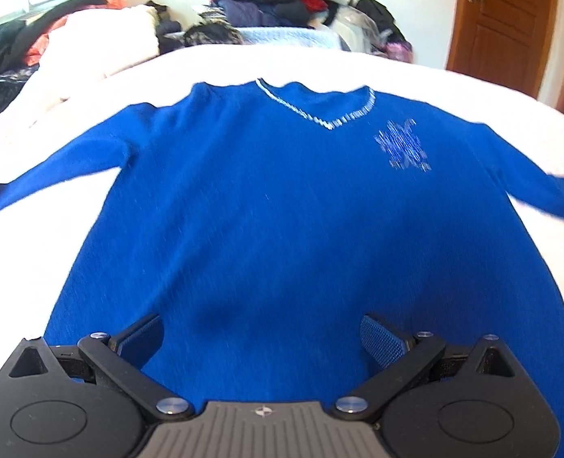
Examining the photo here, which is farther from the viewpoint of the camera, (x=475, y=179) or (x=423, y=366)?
(x=475, y=179)

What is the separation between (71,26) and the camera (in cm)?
49.7

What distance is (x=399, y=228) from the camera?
21.0 centimetres

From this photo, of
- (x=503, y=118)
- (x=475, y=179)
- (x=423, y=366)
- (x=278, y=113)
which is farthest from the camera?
(x=503, y=118)

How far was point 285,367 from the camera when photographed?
0.142m

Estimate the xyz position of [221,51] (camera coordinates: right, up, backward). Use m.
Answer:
(-0.124, 0.384, -0.565)

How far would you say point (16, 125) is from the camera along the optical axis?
40.9 cm

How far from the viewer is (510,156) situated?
307mm

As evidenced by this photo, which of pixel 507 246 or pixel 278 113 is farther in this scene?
pixel 278 113

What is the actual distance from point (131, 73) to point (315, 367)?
0.610 meters

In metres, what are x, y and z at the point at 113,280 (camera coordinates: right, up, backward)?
(-0.110, -0.033, -0.176)

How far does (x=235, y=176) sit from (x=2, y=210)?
0.276 meters

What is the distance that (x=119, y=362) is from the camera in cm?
7.2

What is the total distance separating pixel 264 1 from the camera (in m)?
1.252

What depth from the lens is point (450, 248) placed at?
198mm

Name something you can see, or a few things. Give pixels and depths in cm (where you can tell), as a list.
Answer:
- white bed [22, 282]: 17.5 cm
- wooden door [506, 25]
- blue V-neck sweater [267, 199]: 23.0 cm

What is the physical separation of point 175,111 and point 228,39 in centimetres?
43.2

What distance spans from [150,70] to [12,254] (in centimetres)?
44.3
